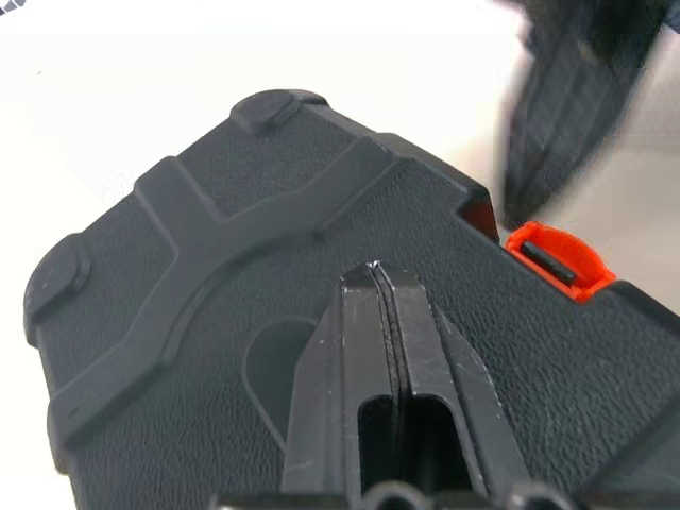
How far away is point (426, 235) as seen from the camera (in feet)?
0.36

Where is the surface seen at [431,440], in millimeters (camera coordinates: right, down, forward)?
(13, 27, 60)

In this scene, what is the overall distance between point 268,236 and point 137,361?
5.1 centimetres

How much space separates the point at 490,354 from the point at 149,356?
0.293 feet

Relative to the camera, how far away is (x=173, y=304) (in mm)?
124

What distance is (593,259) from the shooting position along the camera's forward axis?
0.11m

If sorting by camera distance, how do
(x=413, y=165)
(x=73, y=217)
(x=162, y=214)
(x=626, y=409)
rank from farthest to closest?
1. (x=73, y=217)
2. (x=162, y=214)
3. (x=413, y=165)
4. (x=626, y=409)

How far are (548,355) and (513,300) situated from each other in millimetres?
14

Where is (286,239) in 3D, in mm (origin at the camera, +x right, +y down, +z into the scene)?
(-16, -5, 123)

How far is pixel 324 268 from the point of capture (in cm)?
11.6

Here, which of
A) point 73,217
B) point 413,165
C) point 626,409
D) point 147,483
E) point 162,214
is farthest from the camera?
point 73,217

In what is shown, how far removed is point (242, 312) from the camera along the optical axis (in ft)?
0.38

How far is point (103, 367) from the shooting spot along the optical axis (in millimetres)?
121

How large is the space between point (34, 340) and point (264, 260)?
9.5 cm

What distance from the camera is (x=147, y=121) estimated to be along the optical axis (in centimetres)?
27.8

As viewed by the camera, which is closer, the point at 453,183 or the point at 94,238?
the point at 453,183

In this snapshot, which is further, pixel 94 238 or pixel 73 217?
pixel 73 217

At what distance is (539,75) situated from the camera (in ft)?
0.39

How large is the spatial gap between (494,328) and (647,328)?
0.03m

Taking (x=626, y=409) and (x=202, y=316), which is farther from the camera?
(x=202, y=316)

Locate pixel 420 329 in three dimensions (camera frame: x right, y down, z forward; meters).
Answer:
(0.013, 0.013, 0.071)

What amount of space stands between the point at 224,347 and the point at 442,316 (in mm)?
60

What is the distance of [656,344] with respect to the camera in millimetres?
83
